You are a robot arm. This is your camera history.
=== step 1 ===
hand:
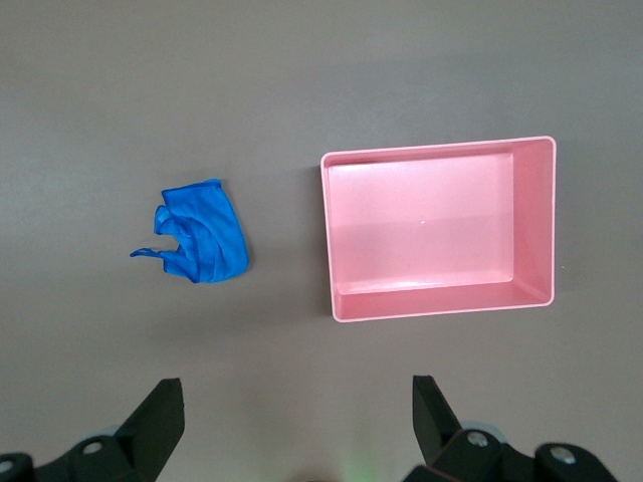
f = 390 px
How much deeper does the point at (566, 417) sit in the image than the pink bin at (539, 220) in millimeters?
Roughly 123 millimeters farther from the camera.

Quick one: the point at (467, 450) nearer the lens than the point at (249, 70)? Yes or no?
yes

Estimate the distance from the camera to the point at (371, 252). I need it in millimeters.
651 millimeters from the camera.

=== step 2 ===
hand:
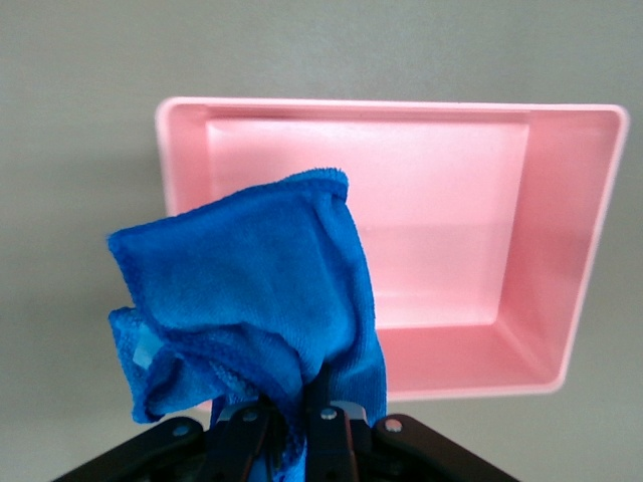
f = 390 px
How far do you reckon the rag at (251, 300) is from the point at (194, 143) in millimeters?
That's roughly 218 millimeters.

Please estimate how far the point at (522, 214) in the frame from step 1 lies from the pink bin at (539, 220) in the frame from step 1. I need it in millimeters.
Somewhere around 41 millimeters.

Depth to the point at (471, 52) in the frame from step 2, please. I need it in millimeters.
That's 341 millimeters.

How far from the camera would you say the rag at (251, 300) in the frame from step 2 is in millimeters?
Around 134 millimeters.

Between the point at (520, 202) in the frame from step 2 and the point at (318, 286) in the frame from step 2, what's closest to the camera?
The point at (318, 286) in the frame from step 2 is nearer the lens.

